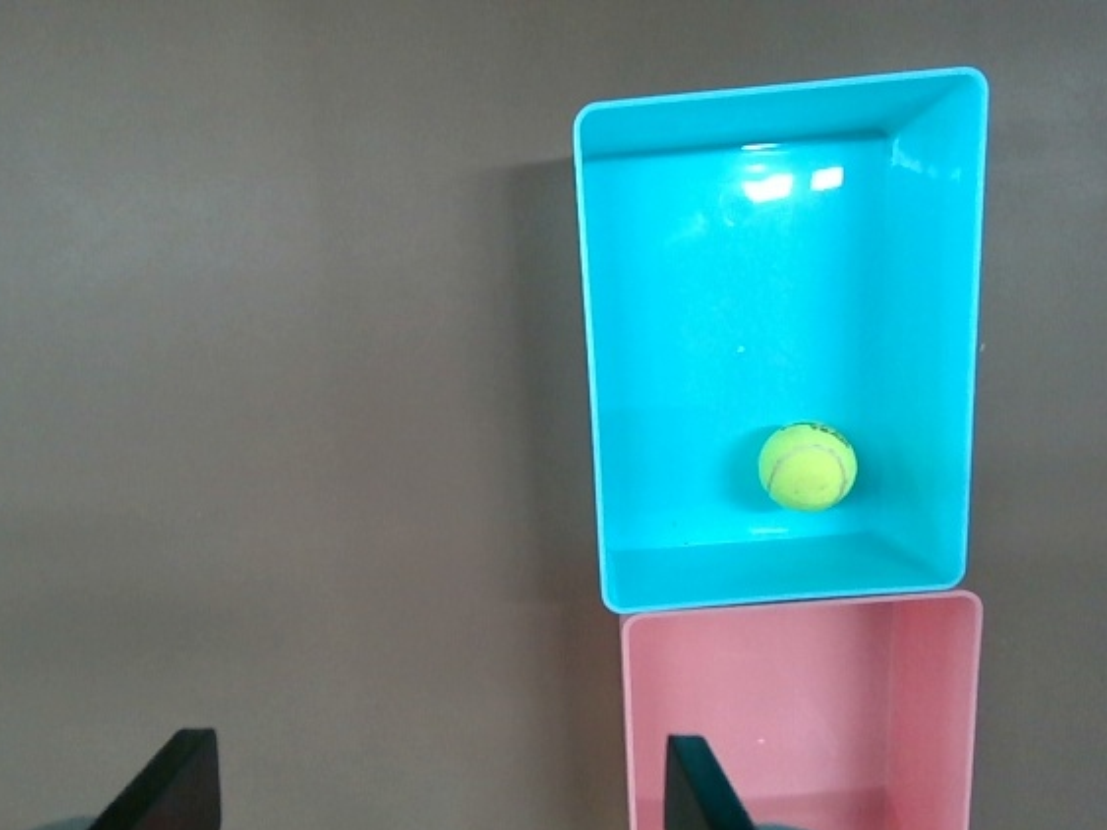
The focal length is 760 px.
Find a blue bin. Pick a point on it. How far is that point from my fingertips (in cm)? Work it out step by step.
Where the fingertips would meet: pixel (448, 752), depth ~ 16.4 cm
Blue bin: pixel (783, 235), depth ~ 54.7 cm
Ahead = object depth - fingertip depth = 54.7 - 16.4 = 38.3 cm
Right of the fingertips ~ 21.7 cm
Down from the fingertips ~ -23.3 cm
Straight-line distance = sqrt(ahead**2 + right**2 + down**2) = sqrt(38.3**2 + 21.7**2 + (-23.3)**2) = 49.8 cm
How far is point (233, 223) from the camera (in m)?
0.55
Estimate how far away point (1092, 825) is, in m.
0.64
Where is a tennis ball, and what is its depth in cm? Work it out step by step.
Pixel: (805, 457)
Opposite edges: (808, 423), (808, 510)
Apparent span = 510 - 423 = 87 px
True span ~ 6.2 cm
Distance = focal length * true span / apparent span = 760 * 6.2 / 87 = 54.2 cm
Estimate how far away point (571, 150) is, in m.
0.54
